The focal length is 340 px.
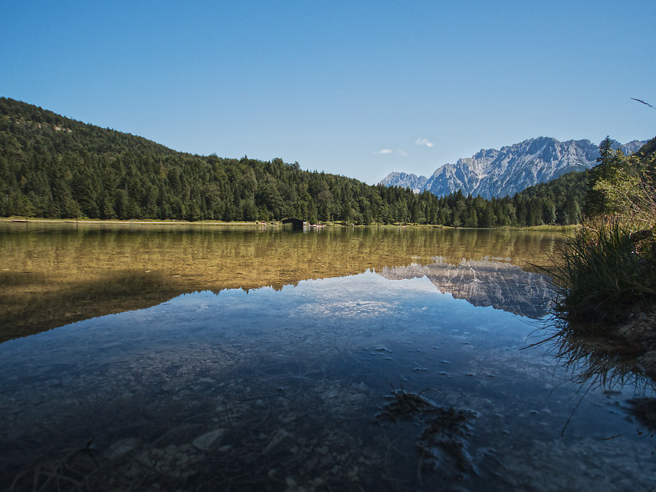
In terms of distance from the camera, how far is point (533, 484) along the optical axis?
8.99 feet

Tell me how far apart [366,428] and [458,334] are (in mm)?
3886

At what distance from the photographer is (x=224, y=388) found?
4.59 meters

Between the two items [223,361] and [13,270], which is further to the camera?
[13,270]

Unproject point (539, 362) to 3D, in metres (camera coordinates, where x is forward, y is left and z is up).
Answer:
(5.29, -3.40, -1.87)

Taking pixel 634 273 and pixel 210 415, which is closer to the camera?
pixel 210 415

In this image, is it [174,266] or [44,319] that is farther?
[174,266]

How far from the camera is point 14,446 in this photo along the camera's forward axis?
3442mm

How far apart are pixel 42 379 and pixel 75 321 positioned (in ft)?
10.3

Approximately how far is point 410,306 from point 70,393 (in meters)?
7.15

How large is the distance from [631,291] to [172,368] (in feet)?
28.5

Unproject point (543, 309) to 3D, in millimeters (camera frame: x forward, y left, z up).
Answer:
(8873, -5806, -1706)

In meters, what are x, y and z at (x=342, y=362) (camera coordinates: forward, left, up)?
(5.39, -0.25, -1.83)

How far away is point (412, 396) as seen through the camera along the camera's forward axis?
13.8ft

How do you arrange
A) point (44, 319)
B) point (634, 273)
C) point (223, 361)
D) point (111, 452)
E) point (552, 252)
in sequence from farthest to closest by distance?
point (552, 252), point (44, 319), point (634, 273), point (223, 361), point (111, 452)

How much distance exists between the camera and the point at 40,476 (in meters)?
3.01

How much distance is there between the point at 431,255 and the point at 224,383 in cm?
1995

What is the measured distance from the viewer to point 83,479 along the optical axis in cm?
298

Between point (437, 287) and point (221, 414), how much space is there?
366 inches

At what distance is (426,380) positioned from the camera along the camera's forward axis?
15.4 feet

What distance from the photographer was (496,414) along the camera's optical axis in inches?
151

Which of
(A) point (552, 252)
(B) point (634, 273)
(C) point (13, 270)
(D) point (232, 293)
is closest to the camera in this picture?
(B) point (634, 273)

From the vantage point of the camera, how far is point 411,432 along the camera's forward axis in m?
3.49
